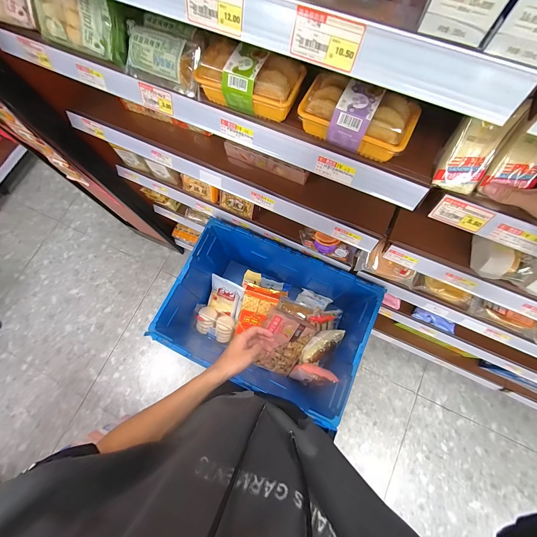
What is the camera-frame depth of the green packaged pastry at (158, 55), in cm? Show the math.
Edges: (126, 21), (196, 97)
Physical size across the view ~ 17.2 cm
Size in pixels = sqrt((196 - 126)**2 + (97 - 21)**2) = 103 px
Focal length ~ 260 px
Distance = focal length * physical size / size in pixels = 260 * 17.2 / 103 = 43.4 cm
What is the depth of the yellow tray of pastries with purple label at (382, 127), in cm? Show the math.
Edges: (304, 95), (410, 137)
Physical size across the view ~ 16.4 cm
Size in pixels = sqrt((410 - 304)**2 + (137 - 95)**2) = 114 px
Distance = focal length * physical size / size in pixels = 260 * 16.4 / 114 = 37.4 cm
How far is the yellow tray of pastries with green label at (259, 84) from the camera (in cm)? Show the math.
Edges: (198, 62), (297, 95)
Physical size across the view ~ 16.2 cm
Size in pixels = sqrt((297 - 198)**2 + (95 - 62)**2) = 104 px
Distance = focal length * physical size / size in pixels = 260 * 16.2 / 104 = 40.5 cm
